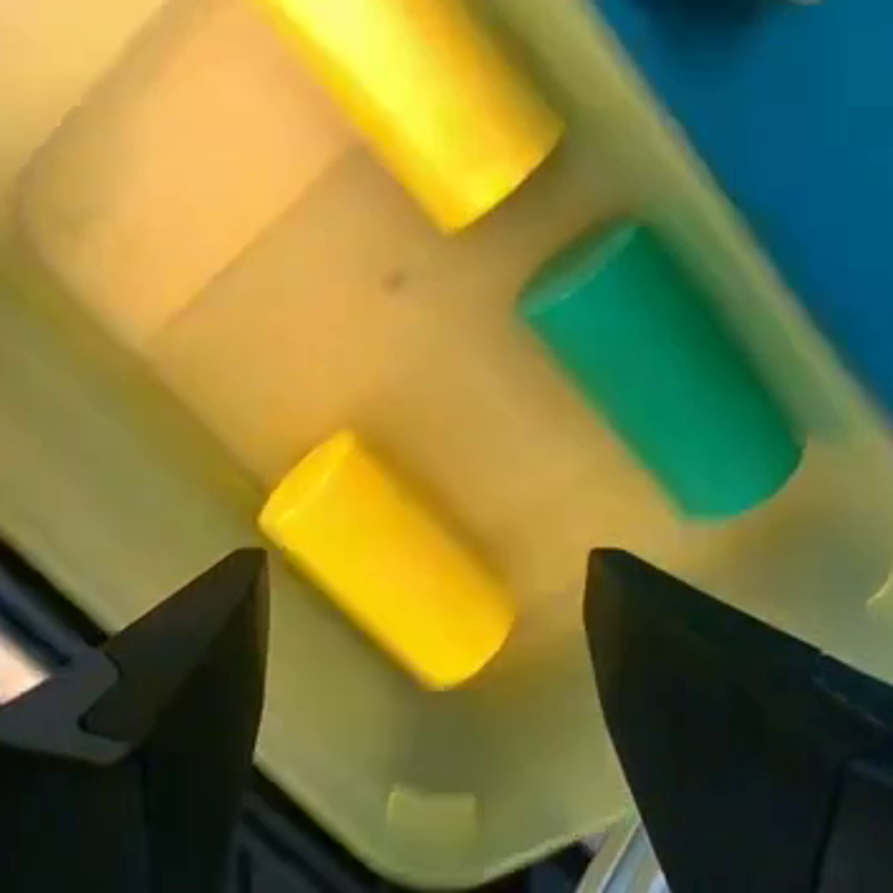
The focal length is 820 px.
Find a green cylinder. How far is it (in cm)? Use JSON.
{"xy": [616, 311], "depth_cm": 15.7}
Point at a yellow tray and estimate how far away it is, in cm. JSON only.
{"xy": [112, 276], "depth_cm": 19.6}
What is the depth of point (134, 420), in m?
0.201
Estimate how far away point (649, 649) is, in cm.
8.5
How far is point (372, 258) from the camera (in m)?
0.187
